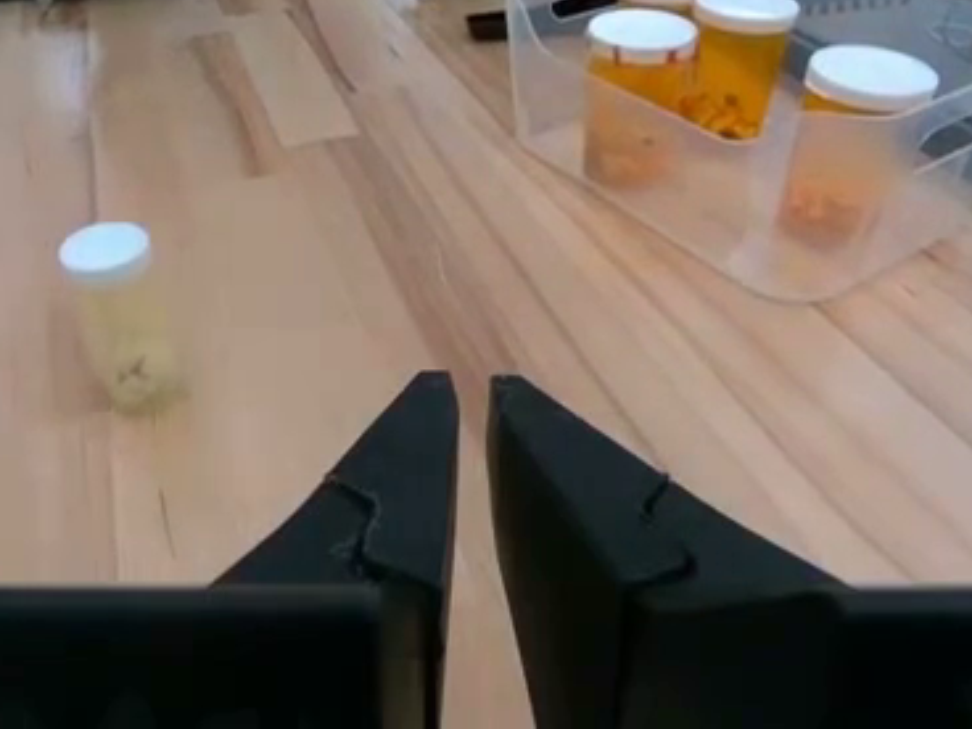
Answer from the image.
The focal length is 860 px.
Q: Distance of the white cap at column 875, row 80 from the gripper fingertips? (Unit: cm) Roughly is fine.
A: About 29 centimetres
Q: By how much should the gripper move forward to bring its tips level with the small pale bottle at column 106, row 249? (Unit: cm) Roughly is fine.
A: About 15 centimetres
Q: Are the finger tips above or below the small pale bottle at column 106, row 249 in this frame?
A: Below
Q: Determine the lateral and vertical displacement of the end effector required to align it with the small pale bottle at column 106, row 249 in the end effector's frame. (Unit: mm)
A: 101 millimetres left, 35 millimetres down
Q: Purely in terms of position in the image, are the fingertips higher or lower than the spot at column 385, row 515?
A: Higher
